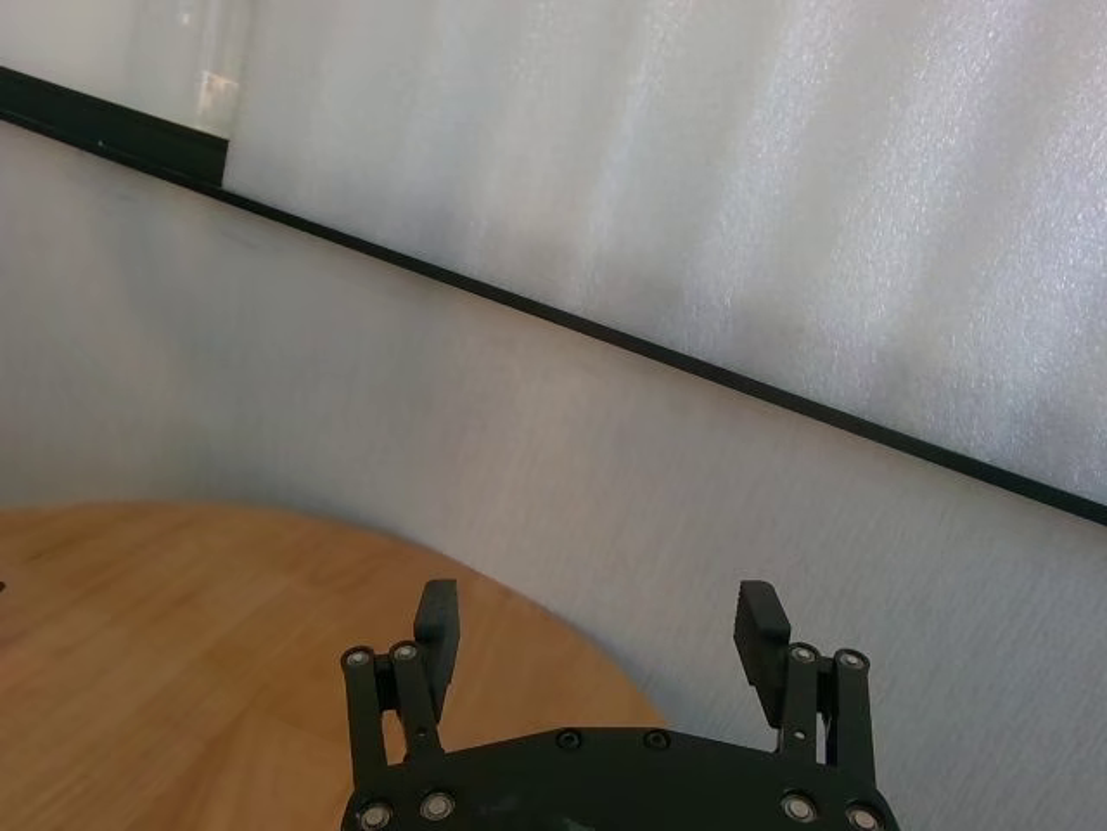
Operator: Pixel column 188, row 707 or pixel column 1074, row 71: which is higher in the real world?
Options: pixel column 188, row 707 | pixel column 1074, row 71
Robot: pixel column 1074, row 71
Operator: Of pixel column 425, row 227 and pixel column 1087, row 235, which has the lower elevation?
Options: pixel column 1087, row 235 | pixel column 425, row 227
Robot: pixel column 425, row 227
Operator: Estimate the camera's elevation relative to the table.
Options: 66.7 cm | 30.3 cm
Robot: 30.3 cm
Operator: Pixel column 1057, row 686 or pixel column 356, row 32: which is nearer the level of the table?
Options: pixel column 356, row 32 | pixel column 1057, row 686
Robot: pixel column 1057, row 686
